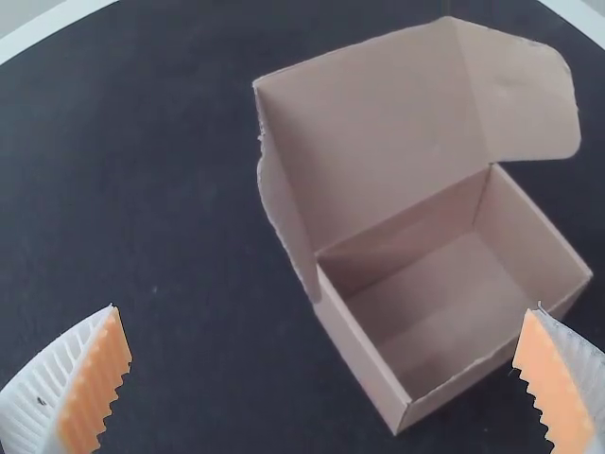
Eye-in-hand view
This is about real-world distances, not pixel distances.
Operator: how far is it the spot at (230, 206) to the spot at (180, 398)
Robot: It's about 19.6 cm.
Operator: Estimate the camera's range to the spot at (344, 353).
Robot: About 39.7 cm.
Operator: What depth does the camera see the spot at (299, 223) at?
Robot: The camera is 33.2 cm from the spot at (299, 223).
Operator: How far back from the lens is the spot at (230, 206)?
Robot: Roughly 50.4 cm.
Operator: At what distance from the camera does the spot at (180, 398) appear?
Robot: It's about 39.6 cm away.
